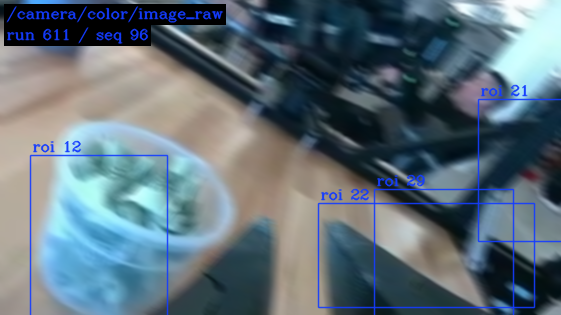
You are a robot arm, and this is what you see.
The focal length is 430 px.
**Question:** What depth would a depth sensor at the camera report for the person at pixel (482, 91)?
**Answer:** 90.2 in

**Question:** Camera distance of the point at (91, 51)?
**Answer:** 22.4 in

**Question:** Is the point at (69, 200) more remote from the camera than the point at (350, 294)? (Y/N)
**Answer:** Y

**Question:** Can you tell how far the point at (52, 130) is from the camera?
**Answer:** 14.9 in

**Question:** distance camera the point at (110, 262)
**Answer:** 8.3 in

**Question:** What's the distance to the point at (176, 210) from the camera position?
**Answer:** 9.3 in

